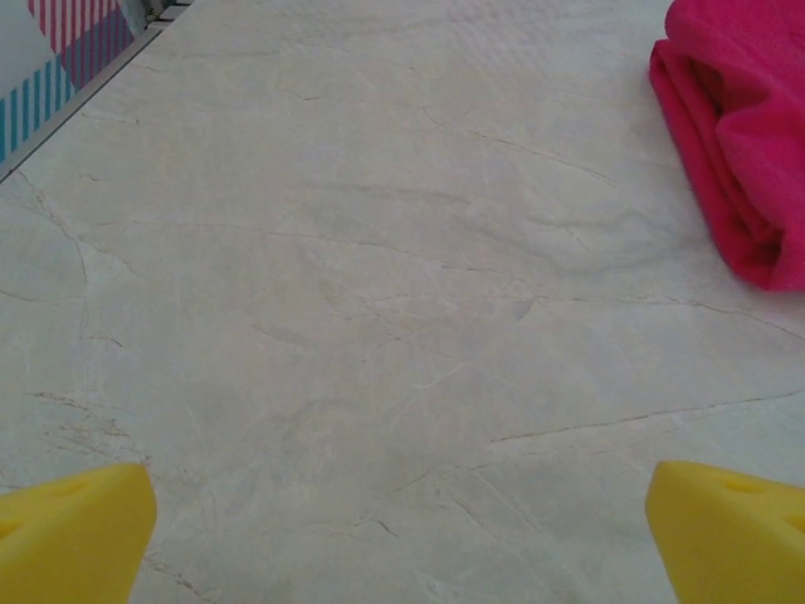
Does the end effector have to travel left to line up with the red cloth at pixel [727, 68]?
no
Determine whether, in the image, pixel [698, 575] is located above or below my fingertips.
below
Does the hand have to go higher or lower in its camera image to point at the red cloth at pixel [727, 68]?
up
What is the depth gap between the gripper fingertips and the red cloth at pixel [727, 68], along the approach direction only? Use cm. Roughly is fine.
16
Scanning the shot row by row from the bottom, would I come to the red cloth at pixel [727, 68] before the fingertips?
no
